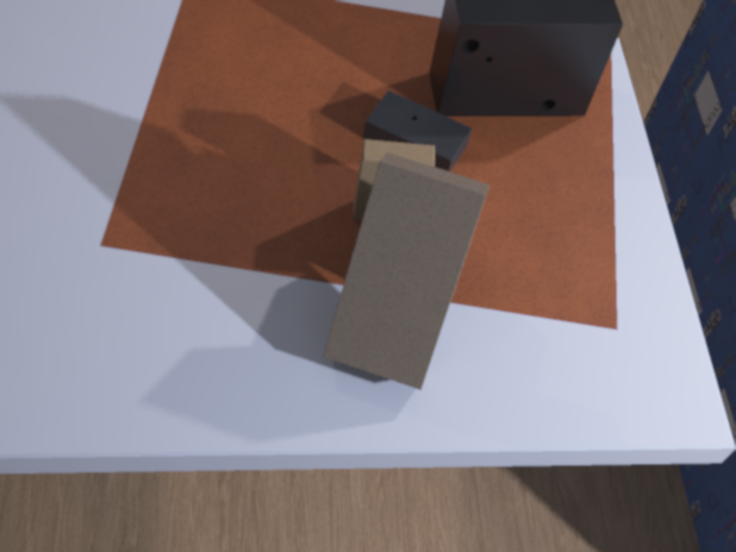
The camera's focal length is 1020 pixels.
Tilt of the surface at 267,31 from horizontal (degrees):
0°
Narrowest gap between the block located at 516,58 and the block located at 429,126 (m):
0.015 m
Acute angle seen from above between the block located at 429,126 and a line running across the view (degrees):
28°
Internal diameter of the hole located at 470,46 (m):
0.015 m
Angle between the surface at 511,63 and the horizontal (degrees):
90°
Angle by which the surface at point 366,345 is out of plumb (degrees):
36°
